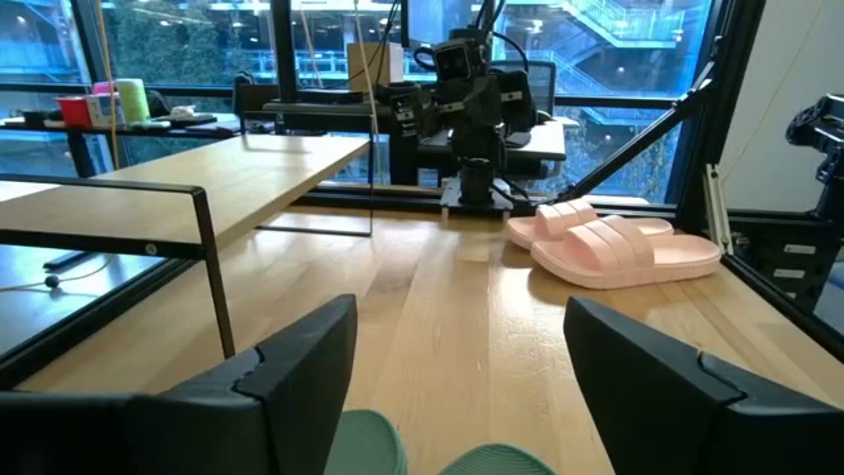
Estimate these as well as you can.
### how much left or right till im lined up with the pink slide located at 604,256
Answer in a sentence.
The off-center distance of the pink slide located at 604,256 from the gripper centerline is 19.9cm to the right.

### Going 70cm along the direction the fingers point: short of the pink slide located at 604,256 still? (Y/N)
N

